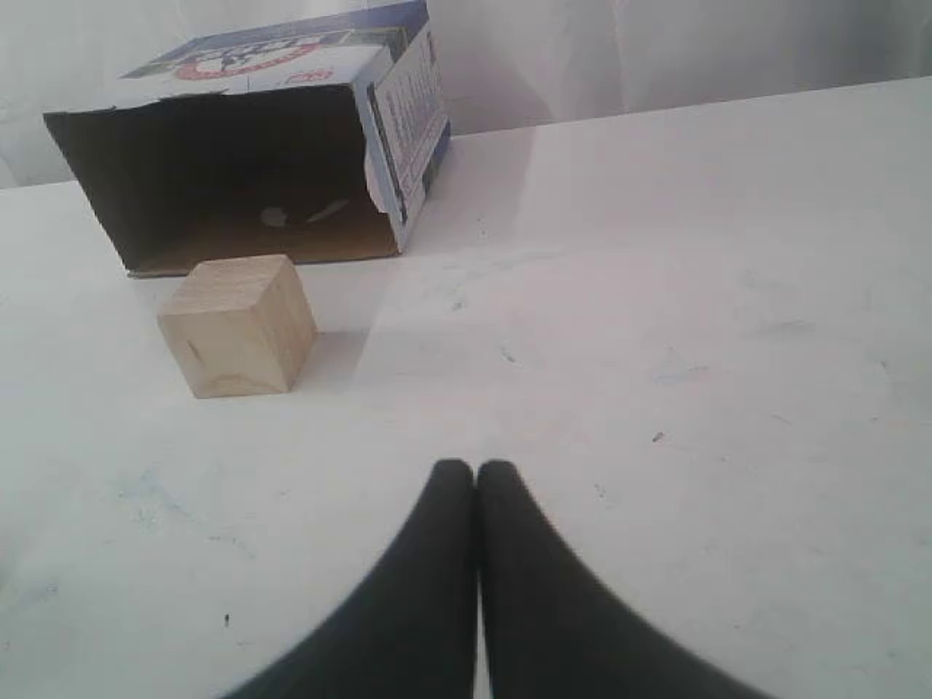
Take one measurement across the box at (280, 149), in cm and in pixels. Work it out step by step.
Real span ≈ 28.8 cm
Edge pixels: (81, 184), (447, 120)
Span in pixels = √((447 - 81)² + (184 - 120)²) = 372 px
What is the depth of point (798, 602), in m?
0.273
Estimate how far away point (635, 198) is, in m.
0.536
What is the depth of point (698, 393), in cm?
36.3
